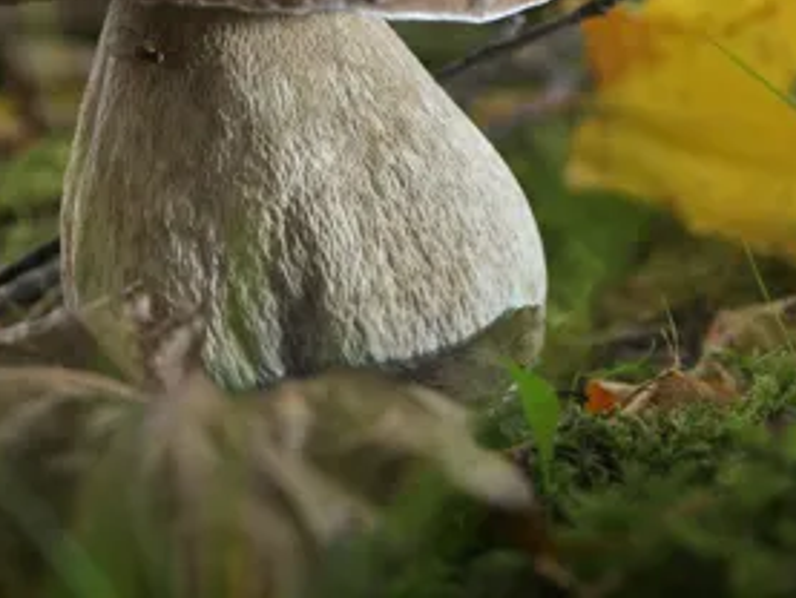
Comparing how far the curled dry leaf at 742,116 and the white mushroom stem at 294,196 are from the camera, the farther is the curled dry leaf.
The real width of the white mushroom stem at 294,196 is roughly 8.5 centimetres.
Straight-line distance, the thin twig at 527,35 to the curled dry leaf at 742,116: 5.1 centimetres.
